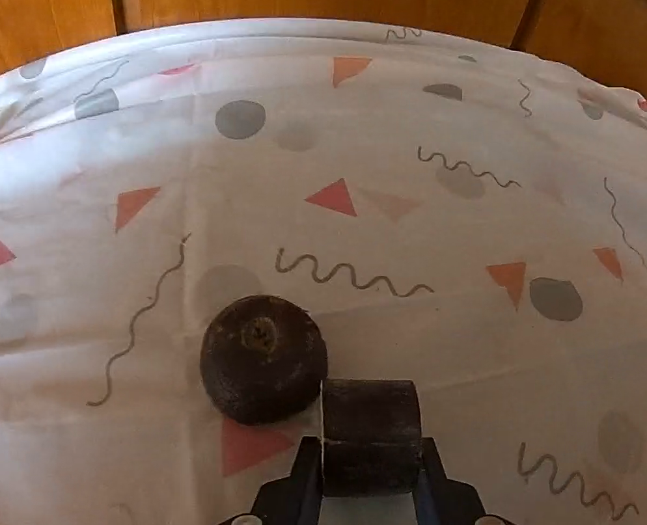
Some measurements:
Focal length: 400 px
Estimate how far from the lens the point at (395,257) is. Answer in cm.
18.0 cm
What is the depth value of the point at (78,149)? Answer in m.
0.207 m
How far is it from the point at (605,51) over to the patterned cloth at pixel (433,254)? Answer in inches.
16.1 in
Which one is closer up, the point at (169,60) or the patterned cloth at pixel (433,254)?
The patterned cloth at pixel (433,254)
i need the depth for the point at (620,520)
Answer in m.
0.102 m
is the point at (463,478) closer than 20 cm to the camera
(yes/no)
Yes
